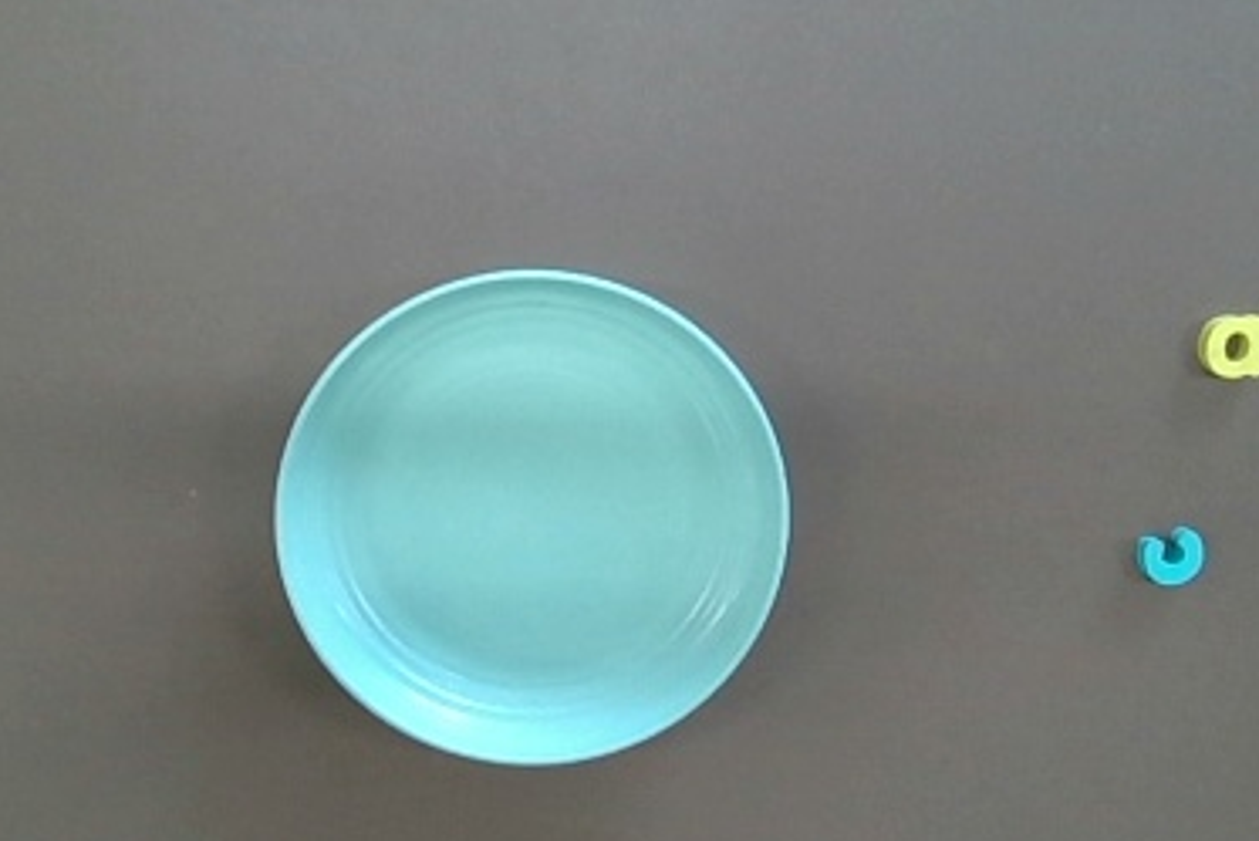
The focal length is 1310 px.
1. What is the depth value of the green plate?
20.7 in
2. Please check if the green plate's width goes beyond 6 in. (Y/N)
Y
